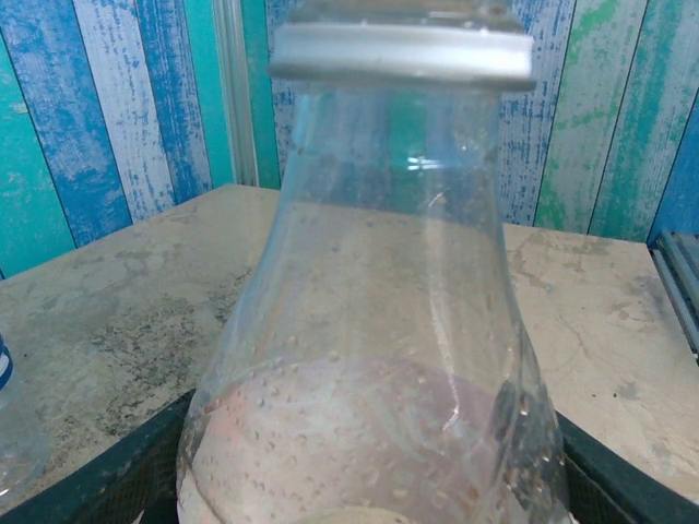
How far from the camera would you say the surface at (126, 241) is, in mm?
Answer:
589 mm.
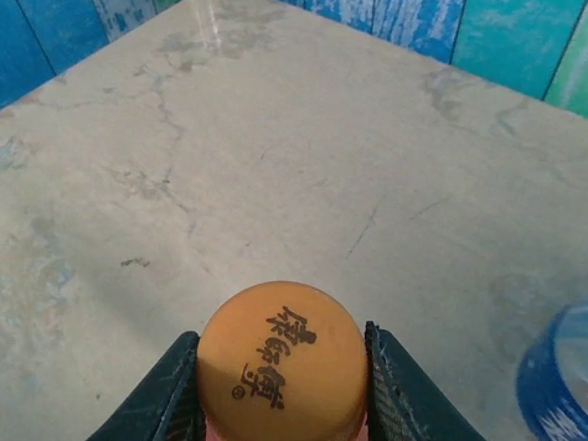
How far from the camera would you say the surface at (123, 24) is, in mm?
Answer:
608 mm.
